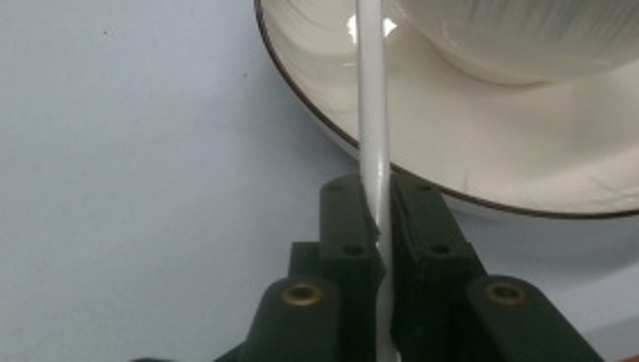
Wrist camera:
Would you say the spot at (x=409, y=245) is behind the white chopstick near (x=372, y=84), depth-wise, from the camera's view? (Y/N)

N

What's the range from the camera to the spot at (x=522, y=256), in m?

~0.16 metres

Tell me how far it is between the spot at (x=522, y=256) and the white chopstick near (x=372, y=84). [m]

~0.09 metres

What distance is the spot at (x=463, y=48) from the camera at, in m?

~0.16 metres

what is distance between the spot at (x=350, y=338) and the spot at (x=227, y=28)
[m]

~0.16 metres

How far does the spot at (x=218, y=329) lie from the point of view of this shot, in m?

~0.14 metres

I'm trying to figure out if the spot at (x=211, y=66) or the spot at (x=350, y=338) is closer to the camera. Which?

the spot at (x=350, y=338)

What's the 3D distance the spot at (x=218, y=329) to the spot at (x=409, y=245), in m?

~0.08 metres

